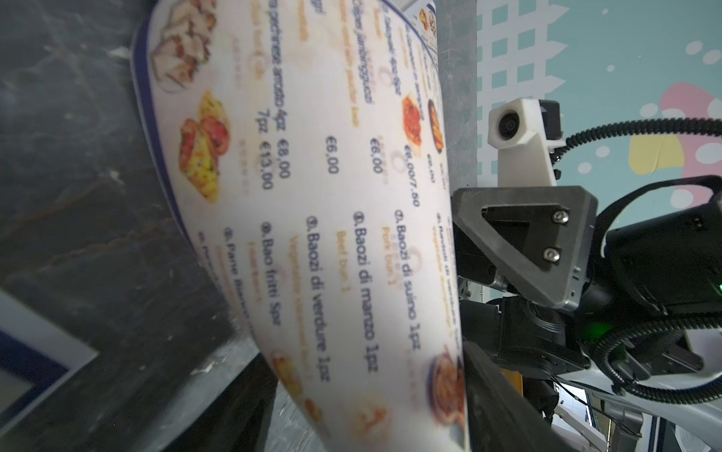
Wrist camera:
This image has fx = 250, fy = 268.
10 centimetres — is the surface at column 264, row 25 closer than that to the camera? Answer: Yes.
